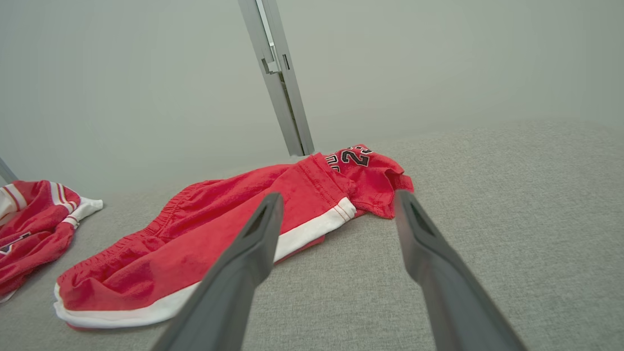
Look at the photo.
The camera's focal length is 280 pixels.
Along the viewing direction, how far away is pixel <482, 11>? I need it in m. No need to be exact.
About 0.58 m
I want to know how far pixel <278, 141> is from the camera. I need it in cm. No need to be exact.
About 80 cm
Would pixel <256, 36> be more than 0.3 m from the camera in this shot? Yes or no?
Yes
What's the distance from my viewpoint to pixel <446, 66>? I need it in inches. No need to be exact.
About 25 in
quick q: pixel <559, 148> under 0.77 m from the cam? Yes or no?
Yes
